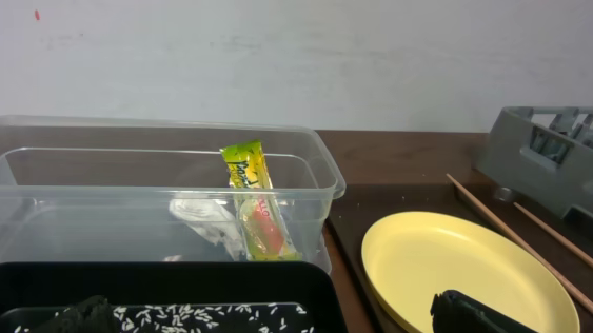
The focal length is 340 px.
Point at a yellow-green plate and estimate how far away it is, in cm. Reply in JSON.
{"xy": [431, 253], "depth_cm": 36.3}
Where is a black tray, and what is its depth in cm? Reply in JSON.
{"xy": [12, 295], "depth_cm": 25.8}
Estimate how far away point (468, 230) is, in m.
0.383
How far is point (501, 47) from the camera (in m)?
0.611
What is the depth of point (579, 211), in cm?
41.5
